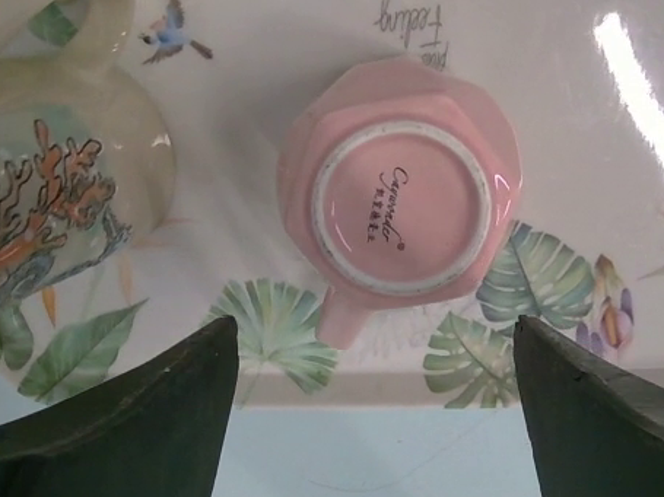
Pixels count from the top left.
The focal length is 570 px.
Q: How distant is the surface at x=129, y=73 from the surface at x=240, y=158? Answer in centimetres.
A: Roughly 5.9 centimetres.
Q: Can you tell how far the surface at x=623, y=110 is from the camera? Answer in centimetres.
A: Estimated at 24.3 centimetres.
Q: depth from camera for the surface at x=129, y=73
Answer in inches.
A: It's about 10.2 inches away.
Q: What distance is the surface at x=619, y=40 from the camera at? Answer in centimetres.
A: 23.5 centimetres, roughly.
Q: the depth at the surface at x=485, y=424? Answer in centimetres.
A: It's roughly 30.0 centimetres from the lens.
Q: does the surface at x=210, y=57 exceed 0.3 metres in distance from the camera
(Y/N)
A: N.
